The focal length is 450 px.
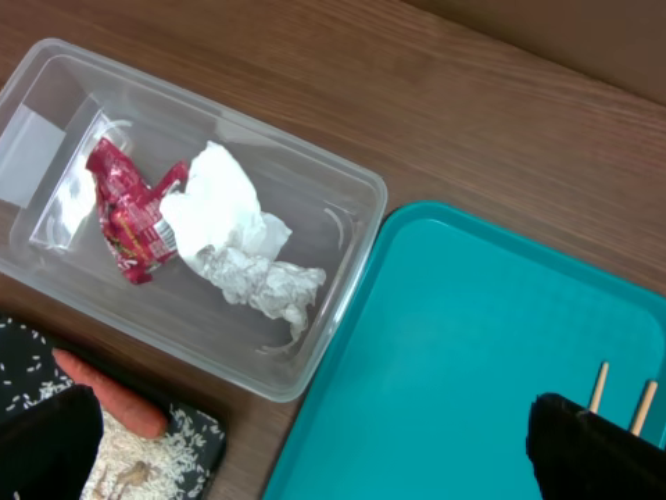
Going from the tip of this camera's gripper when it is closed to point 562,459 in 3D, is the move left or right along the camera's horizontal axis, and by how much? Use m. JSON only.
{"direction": "right", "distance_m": 0.047}

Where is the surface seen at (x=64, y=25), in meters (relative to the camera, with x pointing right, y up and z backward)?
(-0.290, 0.242, -0.473)

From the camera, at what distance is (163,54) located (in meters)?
0.469

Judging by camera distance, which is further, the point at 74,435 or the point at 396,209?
the point at 396,209

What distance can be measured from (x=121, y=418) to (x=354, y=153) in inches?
13.01

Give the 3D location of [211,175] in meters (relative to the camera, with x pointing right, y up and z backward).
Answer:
(-0.110, 0.067, -0.405)

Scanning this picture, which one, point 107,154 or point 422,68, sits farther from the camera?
point 422,68

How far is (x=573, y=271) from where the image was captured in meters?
0.433

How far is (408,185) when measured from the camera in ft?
1.483

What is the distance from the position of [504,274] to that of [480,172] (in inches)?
4.05

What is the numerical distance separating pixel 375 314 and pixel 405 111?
20.8 cm

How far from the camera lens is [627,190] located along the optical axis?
454mm

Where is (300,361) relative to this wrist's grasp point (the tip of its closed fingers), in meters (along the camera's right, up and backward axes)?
(-0.026, -0.068, -0.317)

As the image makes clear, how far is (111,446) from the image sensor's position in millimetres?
398

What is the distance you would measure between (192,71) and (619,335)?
0.496 meters

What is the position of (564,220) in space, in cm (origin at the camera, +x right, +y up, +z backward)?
(22.6, 2.9, -44.8)

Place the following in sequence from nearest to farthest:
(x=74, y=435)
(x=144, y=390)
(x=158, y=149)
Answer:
(x=74, y=435), (x=144, y=390), (x=158, y=149)

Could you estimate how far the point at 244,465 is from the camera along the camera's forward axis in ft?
1.345

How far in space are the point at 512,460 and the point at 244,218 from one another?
328 millimetres

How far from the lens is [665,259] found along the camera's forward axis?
0.444 m

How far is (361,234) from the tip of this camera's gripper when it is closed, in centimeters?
27.6

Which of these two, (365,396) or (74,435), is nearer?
(74,435)

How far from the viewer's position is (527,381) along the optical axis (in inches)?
16.64

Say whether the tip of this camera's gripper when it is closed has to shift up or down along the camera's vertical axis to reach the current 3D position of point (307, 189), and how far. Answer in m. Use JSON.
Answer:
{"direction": "up", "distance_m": 0.093}

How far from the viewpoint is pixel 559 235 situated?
1.463 ft

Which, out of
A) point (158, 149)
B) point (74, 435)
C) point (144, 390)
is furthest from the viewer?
point (158, 149)

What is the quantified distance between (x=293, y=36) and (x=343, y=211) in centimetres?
19.8
